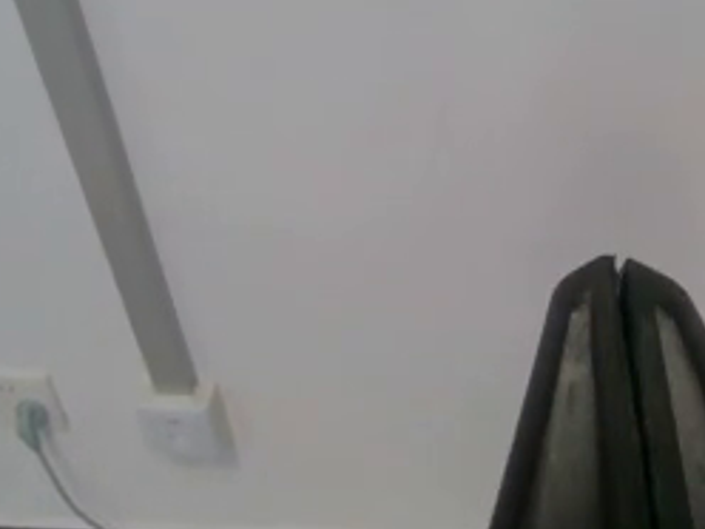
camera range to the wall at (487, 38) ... 59.0 cm
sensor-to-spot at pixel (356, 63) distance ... 61.6 cm
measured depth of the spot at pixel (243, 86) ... 64.3 cm
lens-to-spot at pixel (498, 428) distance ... 78.6 cm
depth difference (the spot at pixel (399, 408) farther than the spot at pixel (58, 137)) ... 11.5 cm
